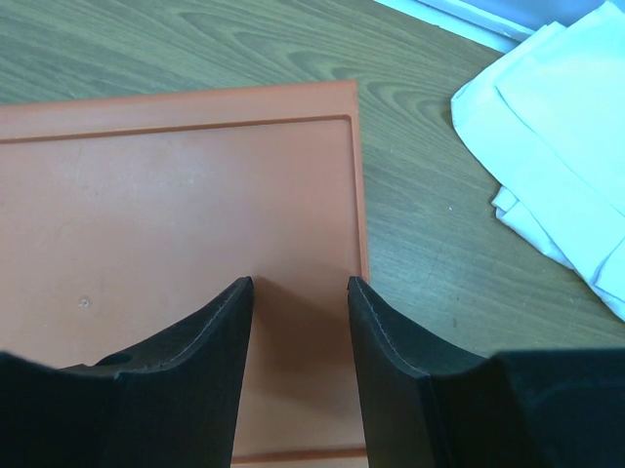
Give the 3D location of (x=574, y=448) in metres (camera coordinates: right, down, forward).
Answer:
(0.020, 0.017, 0.029)

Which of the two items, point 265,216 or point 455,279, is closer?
point 265,216

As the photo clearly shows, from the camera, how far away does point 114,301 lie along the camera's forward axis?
0.501ft

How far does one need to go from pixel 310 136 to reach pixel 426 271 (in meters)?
0.183

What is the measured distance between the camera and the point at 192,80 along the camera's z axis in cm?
29.5

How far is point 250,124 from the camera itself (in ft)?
0.490

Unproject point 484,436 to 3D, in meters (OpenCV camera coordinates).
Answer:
(0.019, 0.023, 0.043)

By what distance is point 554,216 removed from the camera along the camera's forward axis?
281mm

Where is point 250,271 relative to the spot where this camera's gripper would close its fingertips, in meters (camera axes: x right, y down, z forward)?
(-0.020, -0.006, 0.003)

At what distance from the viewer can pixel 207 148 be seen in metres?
0.150

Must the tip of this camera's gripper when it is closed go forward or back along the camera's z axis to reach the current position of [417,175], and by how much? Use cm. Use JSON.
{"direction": "forward", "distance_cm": 14.6}

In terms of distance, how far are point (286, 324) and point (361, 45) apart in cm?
23.6

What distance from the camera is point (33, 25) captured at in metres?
0.295

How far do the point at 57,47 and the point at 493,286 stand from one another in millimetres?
387

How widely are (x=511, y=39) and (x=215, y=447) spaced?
34.4cm

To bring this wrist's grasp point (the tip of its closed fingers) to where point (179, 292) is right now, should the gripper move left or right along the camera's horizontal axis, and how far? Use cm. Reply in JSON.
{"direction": "left", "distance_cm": 4.8}

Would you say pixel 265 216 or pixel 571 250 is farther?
pixel 571 250

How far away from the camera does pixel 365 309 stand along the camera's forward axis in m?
0.111

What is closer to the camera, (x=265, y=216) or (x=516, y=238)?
(x=265, y=216)

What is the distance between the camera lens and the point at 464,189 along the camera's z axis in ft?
0.967

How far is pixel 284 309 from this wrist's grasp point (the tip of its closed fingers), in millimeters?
12

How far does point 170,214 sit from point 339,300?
0.075 meters

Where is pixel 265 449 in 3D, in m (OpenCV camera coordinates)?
(-0.020, 0.086, 0.153)

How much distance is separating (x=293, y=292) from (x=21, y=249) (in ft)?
0.364

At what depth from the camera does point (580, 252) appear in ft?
0.916
